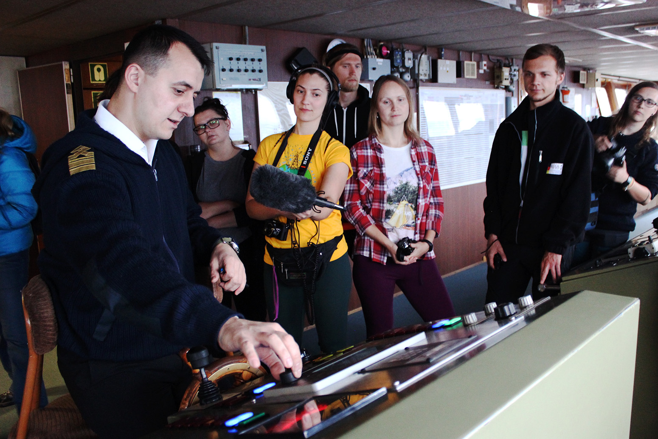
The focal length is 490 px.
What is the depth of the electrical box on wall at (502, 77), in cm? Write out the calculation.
Edges: (503, 66), (503, 85)
True span ≈ 22.0 cm
Apparent span = 85 - 66 = 19 px
Distance = focal length × true span / apparent span = 490 × 22.0 / 19 = 567.4 cm
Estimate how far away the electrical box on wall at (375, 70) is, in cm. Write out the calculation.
Edges: (362, 69), (390, 69)
True span ≈ 24.3 cm
Apparent span = 390 - 362 = 28 px
Distance = focal length × true span / apparent span = 490 × 24.3 / 28 = 425.2 cm
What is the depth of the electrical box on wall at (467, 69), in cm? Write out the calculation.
Edges: (456, 69), (477, 69)
True span ≈ 22.5 cm
Apparent span = 477 - 456 = 21 px
Distance = focal length × true span / apparent span = 490 × 22.5 / 21 = 525.0 cm
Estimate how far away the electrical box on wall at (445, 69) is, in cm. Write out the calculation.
Edges: (432, 71), (456, 71)
True span ≈ 24.4 cm
Apparent span = 456 - 432 = 24 px
Distance = focal length × true span / apparent span = 490 × 24.4 / 24 = 498.2 cm
